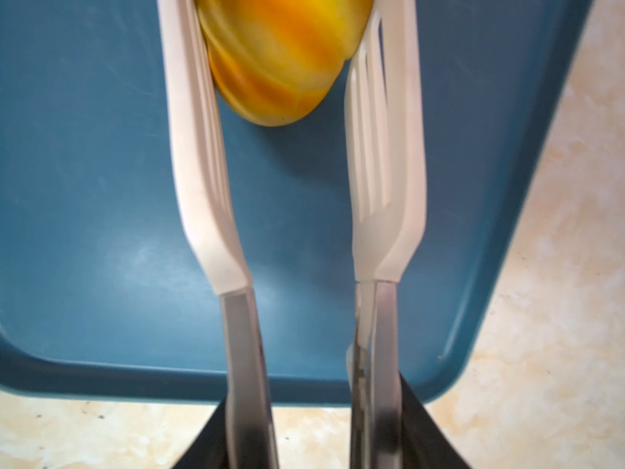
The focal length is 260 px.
straight-line distance pixel (295, 342) to pixel (449, 74) (centimeters) ... 16
depth at pixel (146, 43) (centimeters) ... 11
depth of pixel (169, 385) (centimeters) ... 14
far object pixel (611, 451) vs pixel (295, 342) ... pixel (611, 451)
distance pixel (494, 216) to pixel (146, 43) (centimeters) ... 20
nearer the camera, pixel (449, 74) or pixel (494, 216) ... pixel (449, 74)
pixel (86, 316) camera depth (centimeters) ... 13
